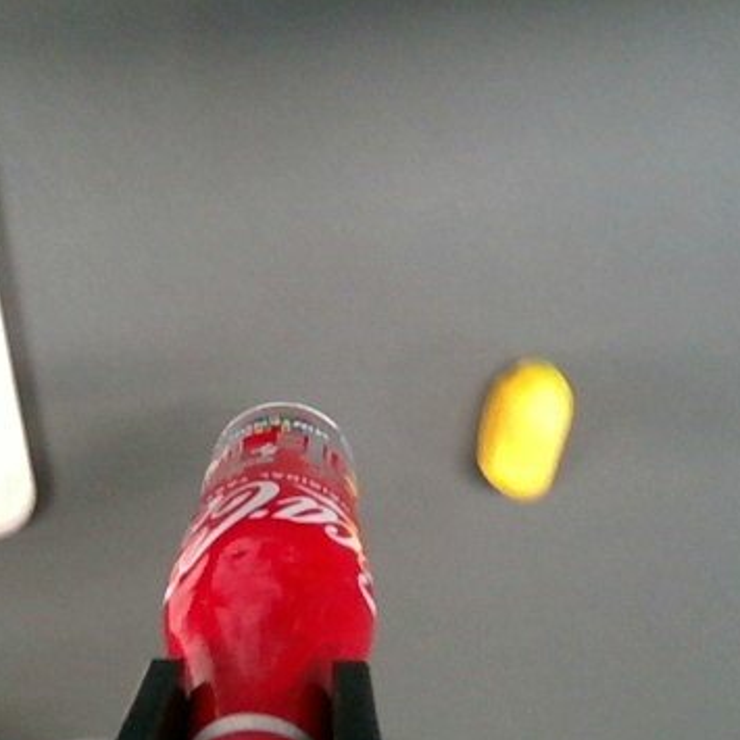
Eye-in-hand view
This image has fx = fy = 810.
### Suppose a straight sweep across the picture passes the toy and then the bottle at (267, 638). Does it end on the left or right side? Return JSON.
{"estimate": "left"}

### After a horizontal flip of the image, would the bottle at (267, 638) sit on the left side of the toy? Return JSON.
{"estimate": "no"}

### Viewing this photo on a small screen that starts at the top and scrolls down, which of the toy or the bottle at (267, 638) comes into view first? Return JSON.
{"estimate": "the toy"}

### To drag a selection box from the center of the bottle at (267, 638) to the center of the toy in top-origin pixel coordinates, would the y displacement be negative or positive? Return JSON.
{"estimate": "negative"}

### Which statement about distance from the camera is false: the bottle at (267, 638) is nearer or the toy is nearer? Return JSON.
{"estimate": "the toy is nearer"}

